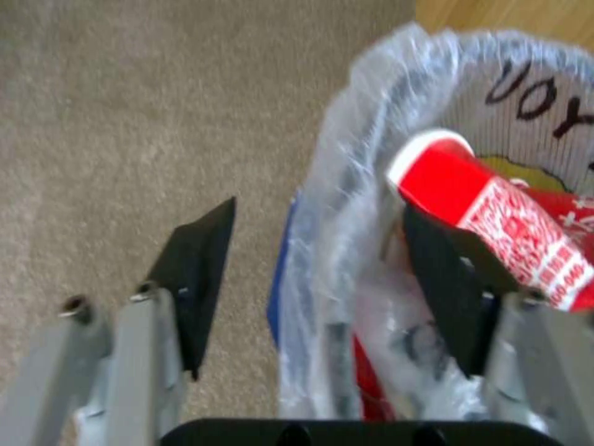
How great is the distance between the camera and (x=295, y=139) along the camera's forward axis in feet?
1.44

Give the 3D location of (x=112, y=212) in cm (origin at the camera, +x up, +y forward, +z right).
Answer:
(1.1, 36.7, -22.5)

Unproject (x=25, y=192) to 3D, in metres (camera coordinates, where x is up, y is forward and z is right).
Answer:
(0.029, 0.359, -0.325)

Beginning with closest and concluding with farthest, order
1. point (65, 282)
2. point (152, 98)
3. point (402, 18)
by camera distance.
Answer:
point (65, 282) → point (152, 98) → point (402, 18)

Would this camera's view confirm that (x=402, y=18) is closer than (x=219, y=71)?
No

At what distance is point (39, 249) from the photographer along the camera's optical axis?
34.3 cm

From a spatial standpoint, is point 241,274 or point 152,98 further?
point 152,98

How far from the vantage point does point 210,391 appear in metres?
0.33

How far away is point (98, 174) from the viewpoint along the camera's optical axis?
1.238 ft

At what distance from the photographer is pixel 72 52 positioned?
0.42m

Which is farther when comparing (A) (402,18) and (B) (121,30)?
(A) (402,18)

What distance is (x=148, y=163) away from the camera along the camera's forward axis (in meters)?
0.39

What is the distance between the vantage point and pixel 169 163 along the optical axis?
39.6cm

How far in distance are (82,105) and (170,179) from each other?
0.14 meters

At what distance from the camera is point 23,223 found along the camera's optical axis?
34.8 cm

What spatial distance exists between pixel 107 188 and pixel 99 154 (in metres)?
0.04

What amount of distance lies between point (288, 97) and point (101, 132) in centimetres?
25.8

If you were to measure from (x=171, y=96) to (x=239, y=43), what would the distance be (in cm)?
12.5

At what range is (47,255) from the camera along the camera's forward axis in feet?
1.12

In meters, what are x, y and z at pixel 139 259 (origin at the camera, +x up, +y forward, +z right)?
(-0.031, 0.358, -0.186)

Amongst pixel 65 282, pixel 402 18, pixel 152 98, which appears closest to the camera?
pixel 65 282

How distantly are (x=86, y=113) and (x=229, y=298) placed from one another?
0.27m

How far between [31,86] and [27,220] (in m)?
0.15
